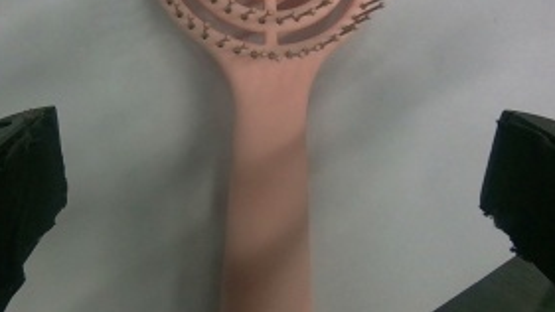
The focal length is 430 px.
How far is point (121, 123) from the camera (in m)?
0.137
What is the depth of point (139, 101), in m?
0.137
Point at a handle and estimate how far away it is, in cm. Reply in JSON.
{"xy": [269, 168], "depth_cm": 11.9}
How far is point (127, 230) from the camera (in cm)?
13.9
